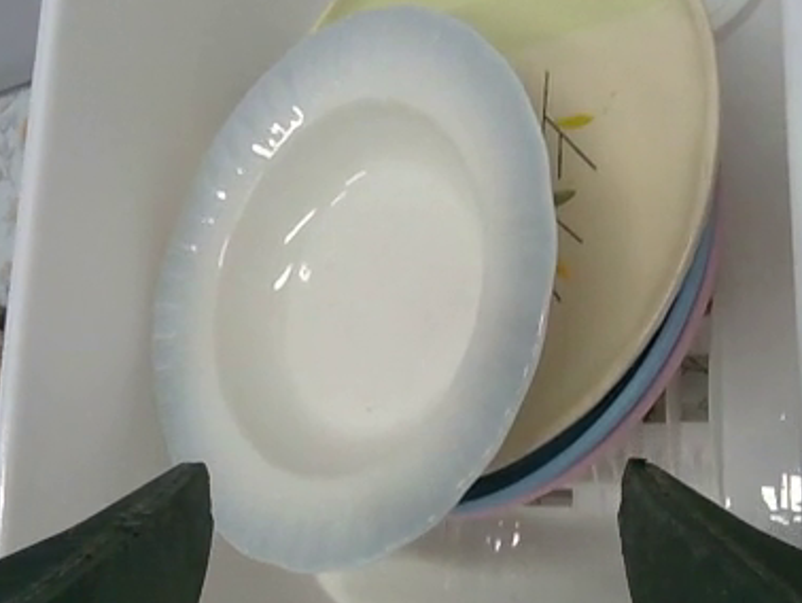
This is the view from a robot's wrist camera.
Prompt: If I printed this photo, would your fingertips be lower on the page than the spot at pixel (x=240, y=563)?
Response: No.

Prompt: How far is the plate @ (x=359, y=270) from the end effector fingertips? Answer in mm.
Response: That's about 154 mm.

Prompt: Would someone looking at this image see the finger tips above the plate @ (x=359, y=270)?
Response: No.

